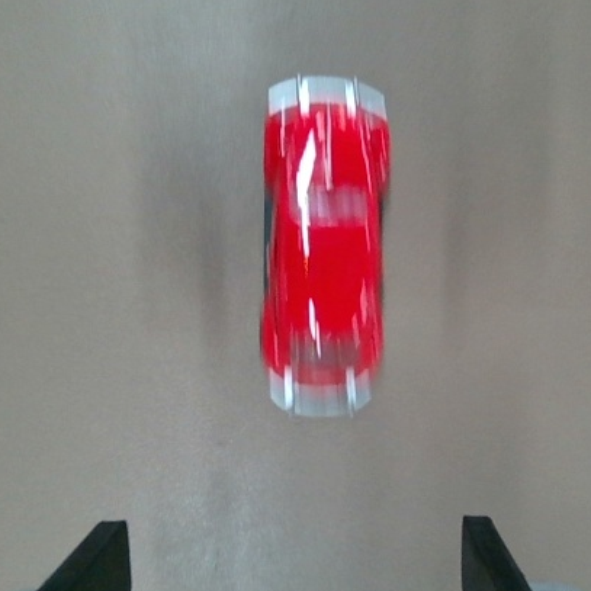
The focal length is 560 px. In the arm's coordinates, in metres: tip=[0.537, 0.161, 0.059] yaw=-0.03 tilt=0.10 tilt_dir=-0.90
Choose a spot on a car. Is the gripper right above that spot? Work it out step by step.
Car: at (327, 135)
Going straight down, the gripper lands at: (298, 444)
Offset right in the image ≈ 0.013 m
Offset up in the image ≈ 0.115 m
Image right, in the arm's axes = (cos(yaw), sin(yaw)) = (cos(-0.03), sin(-0.03)) = (1.000, -0.030)
Image up, in the arm's axes = (-sin(yaw), cos(yaw)) = (0.030, 1.000)
Move = offset right · image right + offset up · image up = 0.013 · (1.000, -0.030) + 0.115 · (0.030, 1.000) = (0.016, 0.115) m
New position = tip + move = (0.537, 0.161) + (0.016, 0.115) = (0.553, 0.276) m
Length of the move = √(0.016² + 0.115²) = 0.116 m
Lined up (within 0.02 m)? 0.116 ≥ 0.02, so no
